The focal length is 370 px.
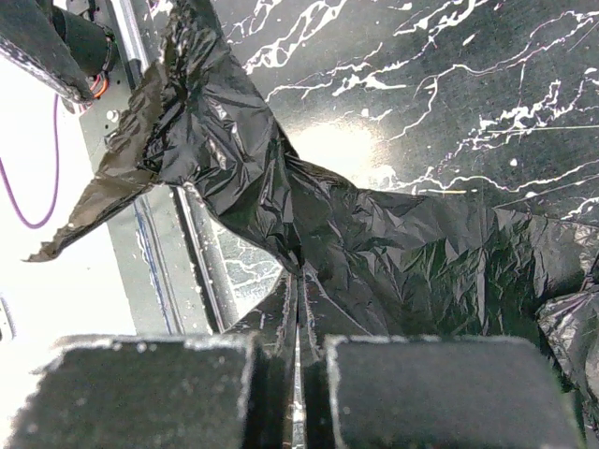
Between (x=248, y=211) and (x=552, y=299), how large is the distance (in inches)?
10.18

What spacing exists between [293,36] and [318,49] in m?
0.031

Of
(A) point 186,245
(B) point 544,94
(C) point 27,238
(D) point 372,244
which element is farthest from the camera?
(C) point 27,238

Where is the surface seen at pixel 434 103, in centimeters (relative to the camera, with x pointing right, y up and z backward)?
(10.7, 10.2, -29.8)

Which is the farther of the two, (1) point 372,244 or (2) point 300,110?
(2) point 300,110

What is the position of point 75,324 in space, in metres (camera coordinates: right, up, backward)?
(-0.325, -0.137, -0.517)

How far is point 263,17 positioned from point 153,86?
32.0cm

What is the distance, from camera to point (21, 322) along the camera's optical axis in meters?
0.579

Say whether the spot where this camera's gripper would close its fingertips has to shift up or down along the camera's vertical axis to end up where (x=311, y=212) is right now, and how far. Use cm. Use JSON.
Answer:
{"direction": "up", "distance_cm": 2.6}

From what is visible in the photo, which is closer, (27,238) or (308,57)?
(308,57)

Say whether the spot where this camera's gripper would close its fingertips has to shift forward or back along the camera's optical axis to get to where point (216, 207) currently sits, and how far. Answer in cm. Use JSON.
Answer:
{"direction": "back", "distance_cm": 4.2}

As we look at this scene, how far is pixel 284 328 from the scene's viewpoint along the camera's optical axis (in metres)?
0.087

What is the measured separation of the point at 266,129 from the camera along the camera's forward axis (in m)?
0.118

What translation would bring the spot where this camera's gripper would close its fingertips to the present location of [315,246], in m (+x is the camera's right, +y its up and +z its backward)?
(0.007, 0.011, -0.016)

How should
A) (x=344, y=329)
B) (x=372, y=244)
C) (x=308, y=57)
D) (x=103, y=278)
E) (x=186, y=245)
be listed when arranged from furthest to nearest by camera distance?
(x=103, y=278) → (x=186, y=245) → (x=308, y=57) → (x=372, y=244) → (x=344, y=329)

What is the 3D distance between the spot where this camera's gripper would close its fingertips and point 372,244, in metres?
0.077

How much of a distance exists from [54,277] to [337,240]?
51.9 centimetres

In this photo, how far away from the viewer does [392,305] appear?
8.41 inches

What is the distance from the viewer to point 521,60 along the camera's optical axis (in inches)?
10.60

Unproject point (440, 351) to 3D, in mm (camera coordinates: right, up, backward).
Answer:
(13, -11, -34)

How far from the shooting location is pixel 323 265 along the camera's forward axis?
169 millimetres

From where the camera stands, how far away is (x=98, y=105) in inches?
18.25

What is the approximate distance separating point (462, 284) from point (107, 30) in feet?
1.595

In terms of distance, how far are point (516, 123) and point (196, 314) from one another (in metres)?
0.365

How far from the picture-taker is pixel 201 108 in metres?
0.101

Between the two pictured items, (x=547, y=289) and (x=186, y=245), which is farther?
(x=186, y=245)

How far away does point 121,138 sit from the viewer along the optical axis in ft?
0.298
